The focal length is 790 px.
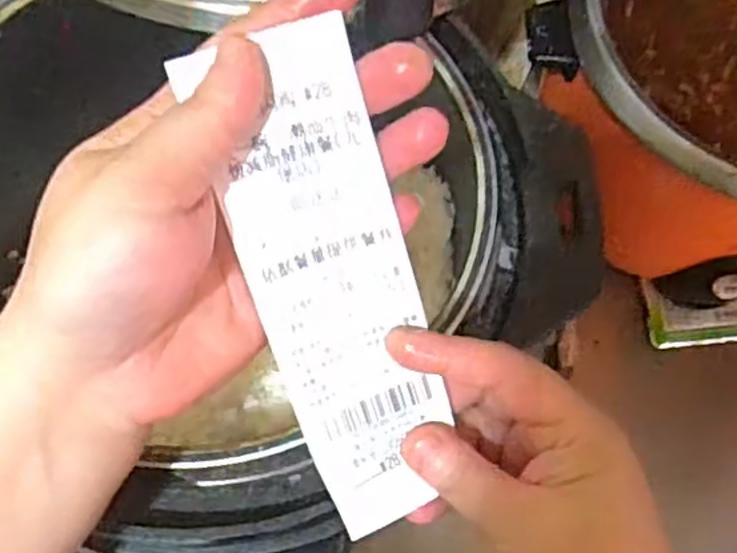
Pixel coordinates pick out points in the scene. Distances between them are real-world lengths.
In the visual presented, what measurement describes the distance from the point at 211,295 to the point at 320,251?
39mm

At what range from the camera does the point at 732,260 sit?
669mm

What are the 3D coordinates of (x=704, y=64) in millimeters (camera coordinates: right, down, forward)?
(267, -163, 658)

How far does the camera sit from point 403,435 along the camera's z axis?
287 mm

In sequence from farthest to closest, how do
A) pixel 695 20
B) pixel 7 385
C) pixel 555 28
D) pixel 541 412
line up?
pixel 695 20 > pixel 555 28 > pixel 541 412 > pixel 7 385

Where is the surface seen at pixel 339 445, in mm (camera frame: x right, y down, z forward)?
(-11, 62, 279)

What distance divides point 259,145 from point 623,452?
6.25 inches

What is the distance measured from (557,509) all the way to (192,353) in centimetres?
13.4

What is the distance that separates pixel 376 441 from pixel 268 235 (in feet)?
0.278

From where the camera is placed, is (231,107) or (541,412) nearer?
(231,107)

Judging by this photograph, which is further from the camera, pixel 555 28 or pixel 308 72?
pixel 555 28

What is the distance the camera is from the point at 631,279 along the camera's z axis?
0.743 m

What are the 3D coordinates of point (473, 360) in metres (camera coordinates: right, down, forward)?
(0.037, 0.030, 0.273)

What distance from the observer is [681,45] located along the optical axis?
0.667 metres

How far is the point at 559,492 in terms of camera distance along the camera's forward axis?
0.868ft

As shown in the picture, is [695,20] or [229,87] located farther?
[695,20]

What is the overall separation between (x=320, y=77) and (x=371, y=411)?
0.114 m

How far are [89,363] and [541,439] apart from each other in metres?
0.154

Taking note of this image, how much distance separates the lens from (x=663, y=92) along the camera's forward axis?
2.121 ft

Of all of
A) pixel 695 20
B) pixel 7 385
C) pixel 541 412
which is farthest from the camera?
pixel 695 20

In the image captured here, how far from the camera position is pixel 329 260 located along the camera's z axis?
0.272 m

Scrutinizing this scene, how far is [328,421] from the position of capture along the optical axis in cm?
27.7

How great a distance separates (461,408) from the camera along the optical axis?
30.9 centimetres
